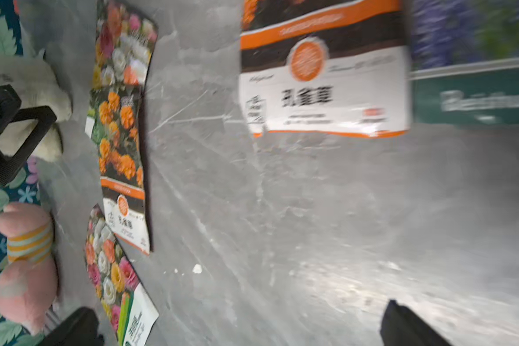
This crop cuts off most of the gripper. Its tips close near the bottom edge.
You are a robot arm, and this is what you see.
How far forward is the marigold packet at (324, 54), measured from the fingertips along where the gripper points?
Options: 4.1 cm | 7.1 cm | 2.4 cm | 12.4 cm
=> 12.4 cm
Is the rose packet at (128, 307) positioned to the left or right of the gripper in this frame?
Options: left | right
=> left
From the hand camera, give the marigold packet at (324, 54)'s vertical offset from the gripper centerline.
Options: 6.0 cm up | 6.0 cm down
=> 6.0 cm up
My fingers vs the marigold packet at (324, 54): how far apart, left to right?
Options: 5.2 cm to the right | 5.2 cm to the left
=> 5.2 cm to the right
